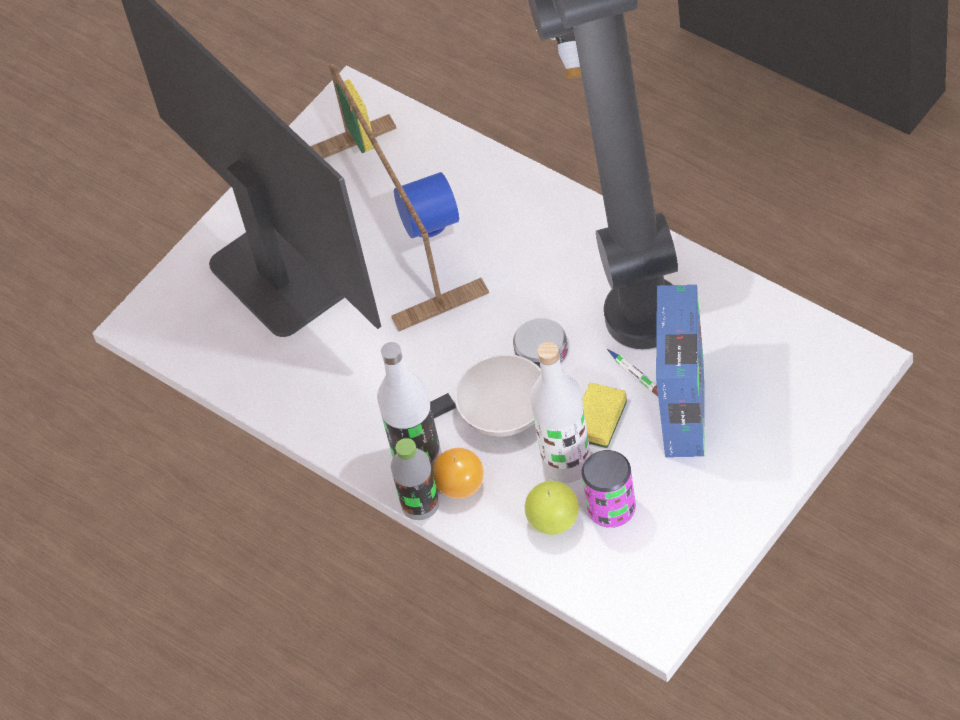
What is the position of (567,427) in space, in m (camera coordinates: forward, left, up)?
(4.018, -0.130, -0.101)

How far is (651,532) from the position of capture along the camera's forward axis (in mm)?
4071

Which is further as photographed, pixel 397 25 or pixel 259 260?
pixel 397 25

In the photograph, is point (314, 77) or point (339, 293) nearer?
point (339, 293)

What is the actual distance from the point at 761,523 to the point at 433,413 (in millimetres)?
548

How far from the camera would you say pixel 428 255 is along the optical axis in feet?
13.915

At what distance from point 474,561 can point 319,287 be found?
584 mm

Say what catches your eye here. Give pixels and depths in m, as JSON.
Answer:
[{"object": "sponge", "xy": [353, 119], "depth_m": 4.433}]

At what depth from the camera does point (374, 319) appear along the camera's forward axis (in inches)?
163.08

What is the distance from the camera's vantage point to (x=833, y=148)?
18.525 feet

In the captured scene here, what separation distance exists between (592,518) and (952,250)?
1650mm

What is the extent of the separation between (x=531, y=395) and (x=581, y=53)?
0.517m

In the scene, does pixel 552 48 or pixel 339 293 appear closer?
pixel 339 293

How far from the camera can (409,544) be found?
521.3 cm

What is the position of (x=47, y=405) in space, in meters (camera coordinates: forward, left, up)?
(5.506, 0.882, -0.093)

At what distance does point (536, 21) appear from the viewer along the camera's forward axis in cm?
393.8

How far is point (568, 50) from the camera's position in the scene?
4210 millimetres

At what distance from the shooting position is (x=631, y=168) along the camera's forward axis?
3.995 m
